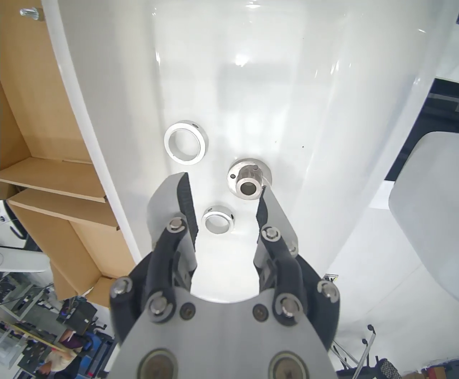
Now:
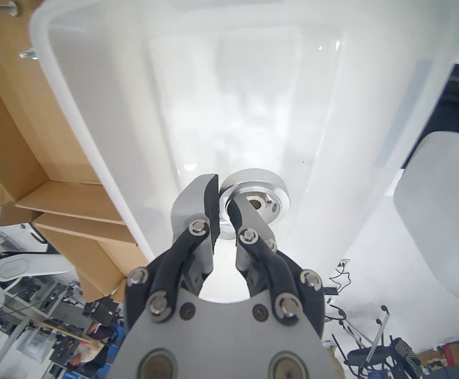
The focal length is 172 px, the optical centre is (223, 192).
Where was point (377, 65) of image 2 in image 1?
[379, 46]
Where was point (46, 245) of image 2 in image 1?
[24, 241]
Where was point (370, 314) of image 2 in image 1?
[356, 333]
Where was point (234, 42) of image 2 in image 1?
[240, 11]
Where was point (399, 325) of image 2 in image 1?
[384, 346]
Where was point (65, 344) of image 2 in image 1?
[36, 350]
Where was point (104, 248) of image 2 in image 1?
[82, 240]
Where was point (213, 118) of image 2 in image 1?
[212, 92]
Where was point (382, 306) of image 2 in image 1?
[368, 326]
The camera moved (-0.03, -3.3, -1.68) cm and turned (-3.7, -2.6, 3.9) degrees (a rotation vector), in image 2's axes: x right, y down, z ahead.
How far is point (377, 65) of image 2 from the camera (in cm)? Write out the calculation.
In image 1: (379, 46)
Lens distortion: too large to triangulate
Estimated depth: about 13.1 cm
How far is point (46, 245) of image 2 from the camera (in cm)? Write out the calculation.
In image 1: (24, 241)
Lens distortion: too large to triangulate
Estimated depth: about 127.1 cm
